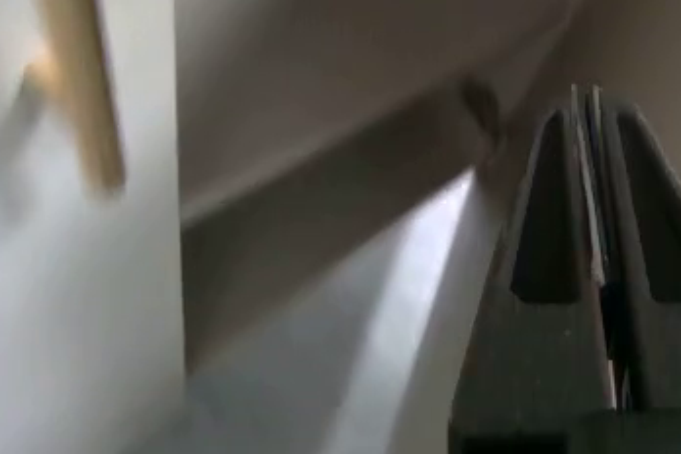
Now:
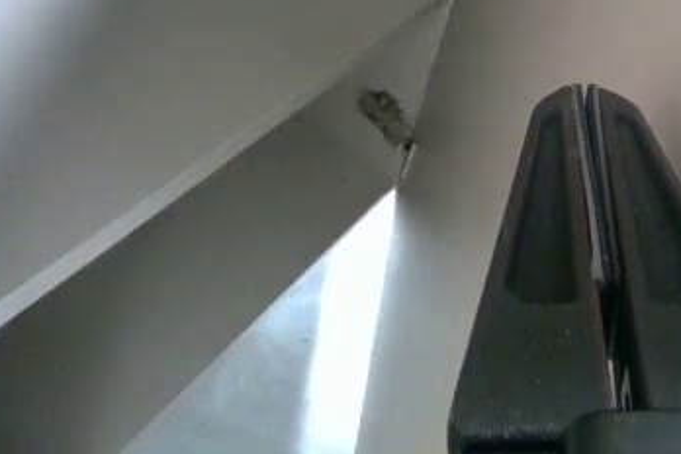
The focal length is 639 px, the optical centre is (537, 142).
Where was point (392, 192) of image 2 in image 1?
[469, 172]
